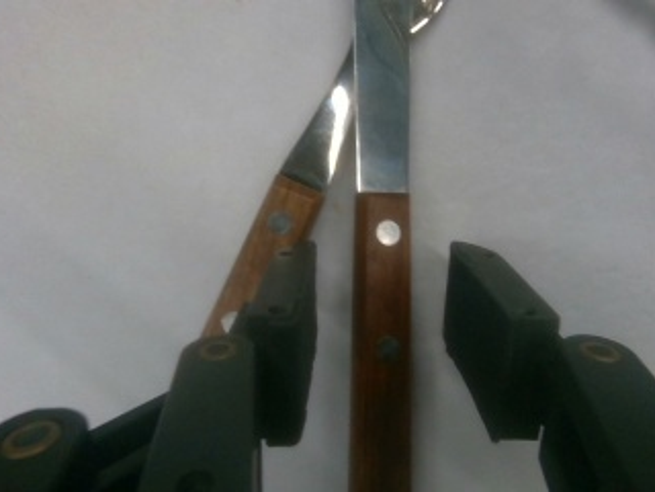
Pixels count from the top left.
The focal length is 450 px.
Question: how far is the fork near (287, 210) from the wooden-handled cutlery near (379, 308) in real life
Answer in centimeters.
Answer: Straight-line distance, the wooden-handled cutlery near (379, 308) to the fork near (287, 210): 3.2 cm.

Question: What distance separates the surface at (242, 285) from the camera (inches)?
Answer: The estimated depth of the surface at (242, 285) from the camera is 4.3 in.

